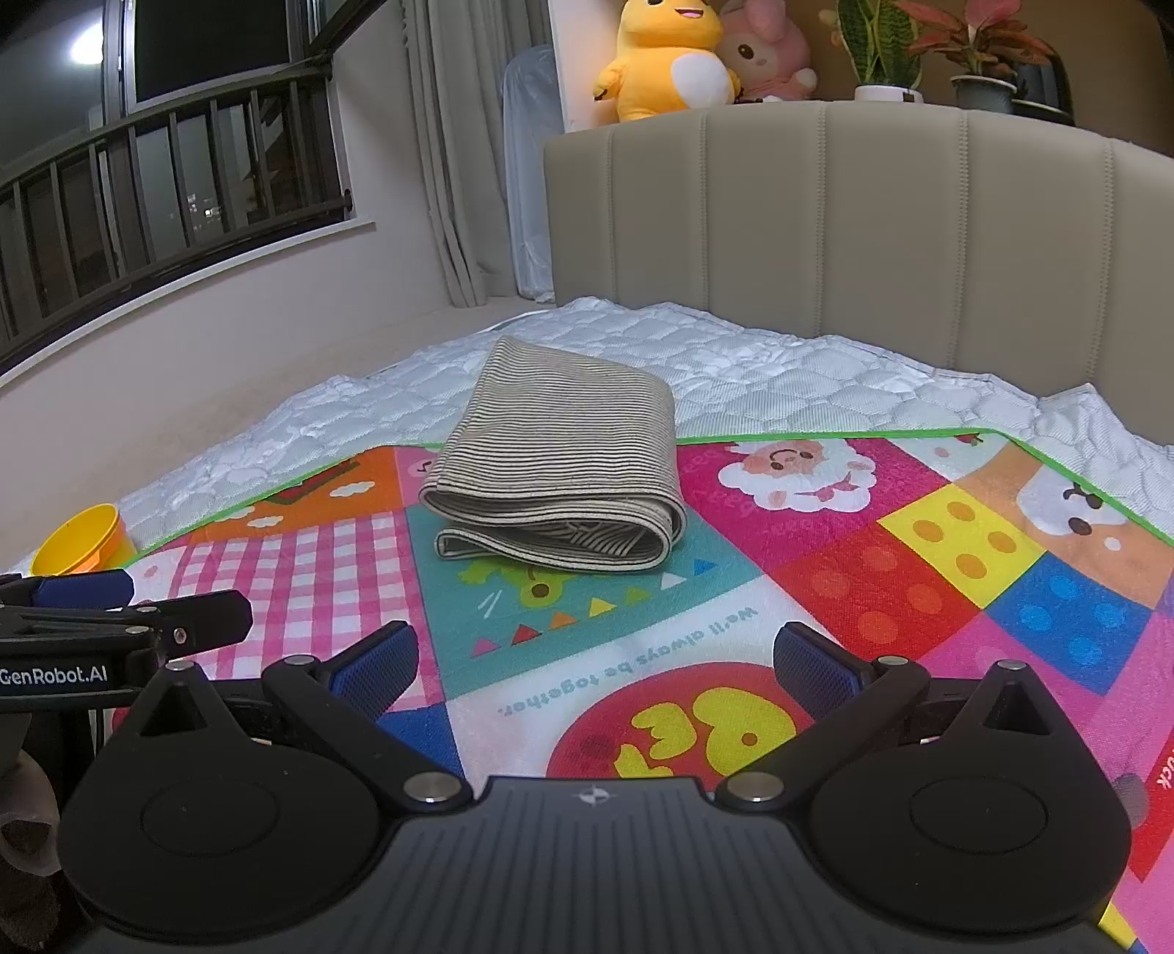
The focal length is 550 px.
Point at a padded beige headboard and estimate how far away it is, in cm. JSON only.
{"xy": [1009, 246], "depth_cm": 43.1}
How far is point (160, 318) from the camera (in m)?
1.096
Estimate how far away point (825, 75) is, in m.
0.821
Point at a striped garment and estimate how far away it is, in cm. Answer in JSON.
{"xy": [556, 468], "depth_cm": 34.2}
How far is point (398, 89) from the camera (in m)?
1.268
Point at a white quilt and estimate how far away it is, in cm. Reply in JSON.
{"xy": [735, 379], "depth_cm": 57.7}
